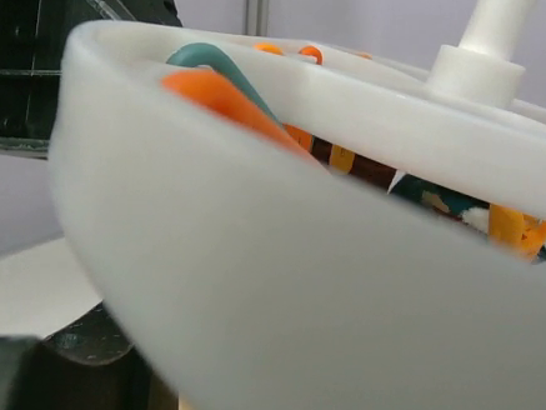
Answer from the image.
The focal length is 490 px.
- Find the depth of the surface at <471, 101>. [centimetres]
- 14.0 cm.
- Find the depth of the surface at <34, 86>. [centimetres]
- 15.2 cm.
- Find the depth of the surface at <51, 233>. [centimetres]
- 81.6 cm.
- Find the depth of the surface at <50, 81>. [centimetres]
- 14.9 cm.
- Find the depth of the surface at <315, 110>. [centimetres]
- 11.3 cm.
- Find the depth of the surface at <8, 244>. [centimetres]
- 78.3 cm.
